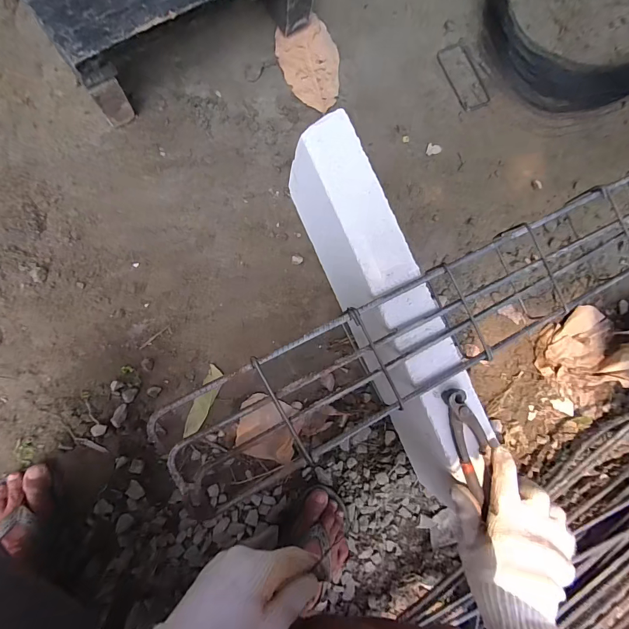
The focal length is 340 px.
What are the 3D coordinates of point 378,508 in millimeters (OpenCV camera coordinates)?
(115, 347, 614)

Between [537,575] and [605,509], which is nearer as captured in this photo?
[537,575]

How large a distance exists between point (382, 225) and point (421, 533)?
53.8 cm

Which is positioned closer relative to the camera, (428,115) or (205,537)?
(205,537)

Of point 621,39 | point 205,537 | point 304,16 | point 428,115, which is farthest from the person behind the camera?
point 621,39

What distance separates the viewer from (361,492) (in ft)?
2.01

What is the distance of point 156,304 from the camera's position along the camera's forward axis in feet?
1.94

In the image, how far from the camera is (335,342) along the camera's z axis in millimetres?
644

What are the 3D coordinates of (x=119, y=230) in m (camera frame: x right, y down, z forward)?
(-0.335, -0.144, 0.589)

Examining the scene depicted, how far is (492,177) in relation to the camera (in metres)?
0.71

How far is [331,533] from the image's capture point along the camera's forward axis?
0.55 m

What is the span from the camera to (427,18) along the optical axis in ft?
2.32

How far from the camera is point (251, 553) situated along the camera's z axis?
0.32 meters

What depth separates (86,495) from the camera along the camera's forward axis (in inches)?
21.36

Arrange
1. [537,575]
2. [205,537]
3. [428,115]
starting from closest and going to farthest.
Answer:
[537,575] < [205,537] < [428,115]

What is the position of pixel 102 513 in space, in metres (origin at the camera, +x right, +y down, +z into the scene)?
(-0.333, 0.313, 0.539)

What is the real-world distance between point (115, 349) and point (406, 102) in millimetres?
718

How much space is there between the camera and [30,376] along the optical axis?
0.55 metres

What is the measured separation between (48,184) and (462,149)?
2.525 feet

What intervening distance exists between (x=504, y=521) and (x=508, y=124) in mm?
747

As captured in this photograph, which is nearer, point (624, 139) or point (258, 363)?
point (258, 363)

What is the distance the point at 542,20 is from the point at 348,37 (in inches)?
17.97

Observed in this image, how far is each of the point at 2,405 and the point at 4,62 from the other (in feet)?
1.85
